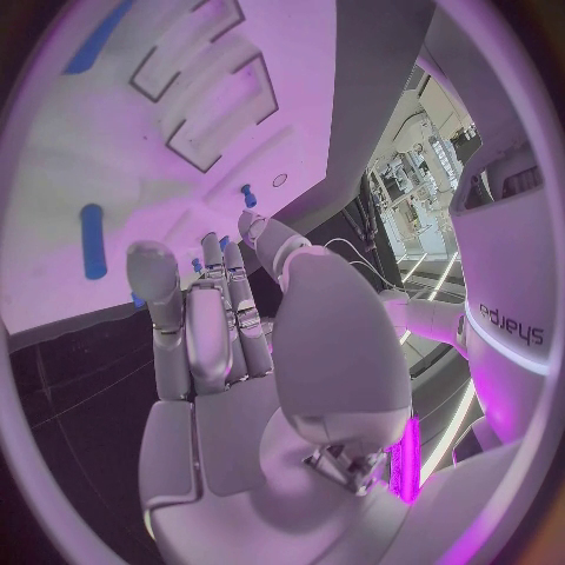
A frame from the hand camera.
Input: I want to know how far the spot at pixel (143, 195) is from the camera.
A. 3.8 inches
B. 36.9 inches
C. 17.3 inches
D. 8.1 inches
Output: A. 3.8 inches
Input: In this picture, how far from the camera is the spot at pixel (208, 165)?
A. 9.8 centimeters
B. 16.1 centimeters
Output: A. 9.8 centimeters
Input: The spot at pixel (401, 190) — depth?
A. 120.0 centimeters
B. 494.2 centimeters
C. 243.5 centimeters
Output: C. 243.5 centimeters
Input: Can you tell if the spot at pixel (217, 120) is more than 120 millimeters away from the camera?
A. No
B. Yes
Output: A. No
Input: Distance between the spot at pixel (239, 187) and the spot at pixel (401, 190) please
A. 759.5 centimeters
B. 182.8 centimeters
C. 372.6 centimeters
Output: C. 372.6 centimeters
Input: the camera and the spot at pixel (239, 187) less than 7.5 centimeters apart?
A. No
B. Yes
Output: A. No
